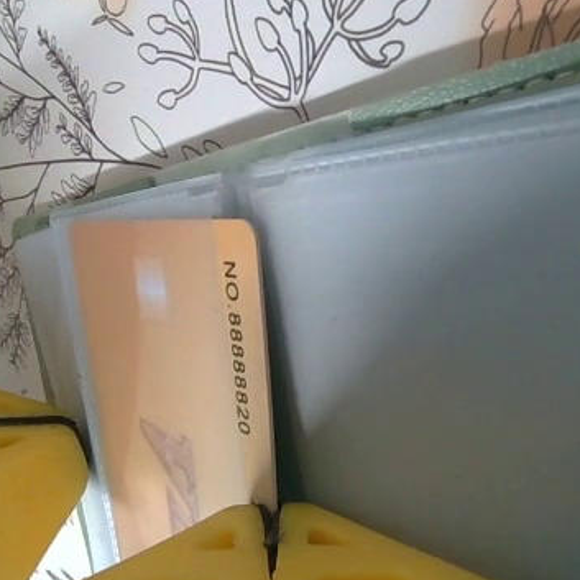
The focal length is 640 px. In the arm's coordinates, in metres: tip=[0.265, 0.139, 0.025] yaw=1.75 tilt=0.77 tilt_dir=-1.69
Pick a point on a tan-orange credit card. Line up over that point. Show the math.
Tan-orange credit card: pixel (168, 290)
Where the gripper would land: (306, 514)
Gap right in the picture ≈ -0.025 m
Gap up in the picture ≈ 0.033 m
Picture right, in the arm's axes = (cos(yaw), sin(yaw)) = (cos(1.75), sin(1.75)) = (-0.178, 0.984)
Picture up, in the arm's axes = (-sin(yaw), cos(yaw)) = (-0.984, -0.178)
Move = gap right × picture right + gap up × picture up = -0.025 × (-0.178, 0.984) + 0.033 × (-0.984, -0.178) = (-0.028, -0.030) m
Goal = tip + move = (0.265, 0.139) + (-0.028, -0.030) = (0.237, 0.109) m
Length of the move = √((-0.028)² + (-0.030)²) = 0.041 m
Lined up before moving (within 0.02 m)? 0.041 ≥ 0.02, so no
